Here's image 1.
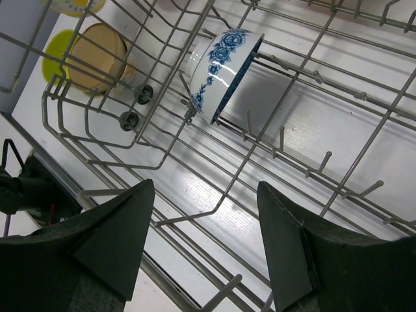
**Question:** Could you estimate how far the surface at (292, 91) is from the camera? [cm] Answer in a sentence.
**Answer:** From the lens, the surface at (292, 91) is about 34.3 cm away.

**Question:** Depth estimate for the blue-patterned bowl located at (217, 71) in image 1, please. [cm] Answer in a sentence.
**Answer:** Measured from the camera, the blue-patterned bowl located at (217, 71) in image 1 is 25.0 cm away.

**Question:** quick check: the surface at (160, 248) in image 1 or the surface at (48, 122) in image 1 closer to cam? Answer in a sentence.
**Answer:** When the surface at (160, 248) in image 1 and the surface at (48, 122) in image 1 are compared by distance to the camera, the closer is the surface at (160, 248) in image 1.

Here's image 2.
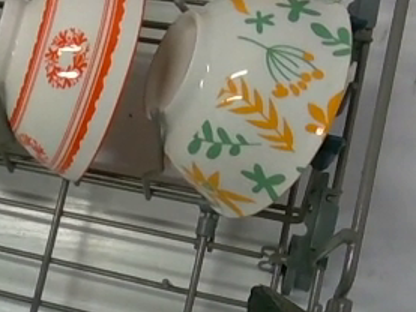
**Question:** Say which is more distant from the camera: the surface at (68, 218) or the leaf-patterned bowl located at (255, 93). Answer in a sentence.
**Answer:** As for the surface at (68, 218) and the leaf-patterned bowl located at (255, 93), the farther away is the surface at (68, 218).

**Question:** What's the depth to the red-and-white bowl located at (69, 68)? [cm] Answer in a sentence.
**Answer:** Along the camera's viewing axis, the red-and-white bowl located at (69, 68) is 26.9 cm out.

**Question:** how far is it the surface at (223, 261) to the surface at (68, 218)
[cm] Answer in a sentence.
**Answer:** A straight line from the surface at (223, 261) to the surface at (68, 218) would be 10.2 cm long.

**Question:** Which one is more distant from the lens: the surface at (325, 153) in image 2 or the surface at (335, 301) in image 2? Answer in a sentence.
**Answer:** Measured from the camera, the farther of the surface at (325, 153) in image 2 and the surface at (335, 301) in image 2 is the surface at (325, 153) in image 2.

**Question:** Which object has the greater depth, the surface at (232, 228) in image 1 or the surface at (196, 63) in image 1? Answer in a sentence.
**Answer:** Of the surface at (232, 228) in image 1 and the surface at (196, 63) in image 1, the one sitting further away is the surface at (232, 228) in image 1.

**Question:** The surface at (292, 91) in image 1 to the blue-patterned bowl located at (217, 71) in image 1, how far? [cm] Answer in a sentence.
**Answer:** Going straight from the surface at (292, 91) in image 1 to the blue-patterned bowl located at (217, 71) in image 1 covers 13.8 cm.

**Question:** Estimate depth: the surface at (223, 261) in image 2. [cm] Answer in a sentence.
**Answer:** The camera sees the surface at (223, 261) in image 2 at a depth of 36.2 cm.

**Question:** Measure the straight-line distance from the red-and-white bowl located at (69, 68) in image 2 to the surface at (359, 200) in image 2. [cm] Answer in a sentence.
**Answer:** distance from the red-and-white bowl located at (69, 68) in image 2 to the surface at (359, 200) in image 2 is roughly 13.8 cm

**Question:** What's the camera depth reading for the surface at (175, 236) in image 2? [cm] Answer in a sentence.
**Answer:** The surface at (175, 236) in image 2 has a depth from the camera of 35.9 cm.

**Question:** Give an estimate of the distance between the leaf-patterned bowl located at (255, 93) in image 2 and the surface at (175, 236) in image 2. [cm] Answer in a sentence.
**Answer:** From the leaf-patterned bowl located at (255, 93) in image 2 to the surface at (175, 236) in image 2 it is 13.0 cm.

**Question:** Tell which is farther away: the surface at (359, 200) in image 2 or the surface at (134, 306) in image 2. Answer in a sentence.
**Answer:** Between the surface at (359, 200) in image 2 and the surface at (134, 306) in image 2, the more distant from the lens is the surface at (134, 306) in image 2.

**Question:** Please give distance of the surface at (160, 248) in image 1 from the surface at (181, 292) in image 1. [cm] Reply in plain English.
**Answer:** Straight-line distance, the surface at (160, 248) in image 1 to the surface at (181, 292) in image 1: 7.0 cm.

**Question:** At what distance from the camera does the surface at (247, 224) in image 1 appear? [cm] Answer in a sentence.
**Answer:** The estimated depth of the surface at (247, 224) in image 1 from the camera is 34.4 cm.

